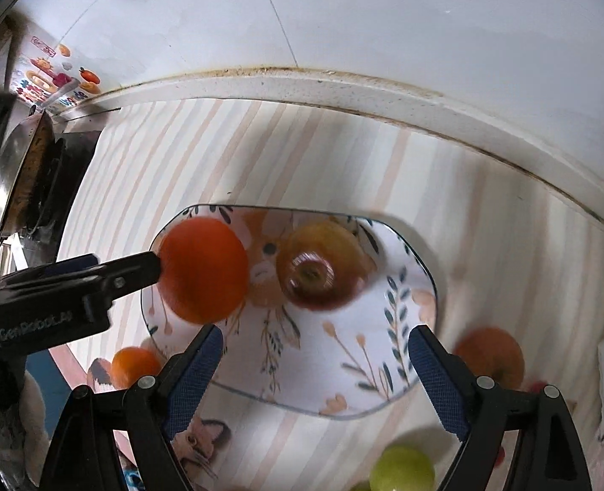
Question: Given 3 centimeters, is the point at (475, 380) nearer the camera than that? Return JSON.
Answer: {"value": false}

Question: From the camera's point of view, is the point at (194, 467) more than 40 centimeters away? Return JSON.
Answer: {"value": false}

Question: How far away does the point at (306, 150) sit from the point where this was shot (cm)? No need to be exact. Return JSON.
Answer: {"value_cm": 25}

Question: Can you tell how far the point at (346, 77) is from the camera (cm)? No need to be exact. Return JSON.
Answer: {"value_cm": 21}

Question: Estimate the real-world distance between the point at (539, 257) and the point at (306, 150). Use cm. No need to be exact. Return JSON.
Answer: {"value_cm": 26}

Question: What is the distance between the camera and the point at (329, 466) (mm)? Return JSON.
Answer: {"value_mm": 182}

